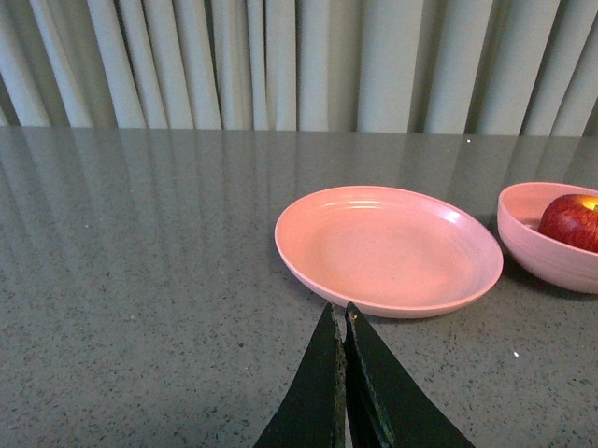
The depth of the bowl at x=541, y=257 is 294mm.
Of the surface at x=259, y=120 and the plate at x=388, y=247, the camera is farther from the surface at x=259, y=120.
Looking through the camera, the surface at x=239, y=365 is about 249mm away.
From the viewpoint of this photo, the surface at x=402, y=86 is 671mm away.
The depth of the surface at x=243, y=110 is 704mm.
The surface at x=548, y=232 sits deeper in the scene than the surface at x=382, y=426, by 267mm.
Measured point to point, the bowl at x=541, y=257 and the plate at x=388, y=247 are 126mm apart.
The distance from the surface at x=243, y=110 to the surface at x=548, y=232 is 546mm.
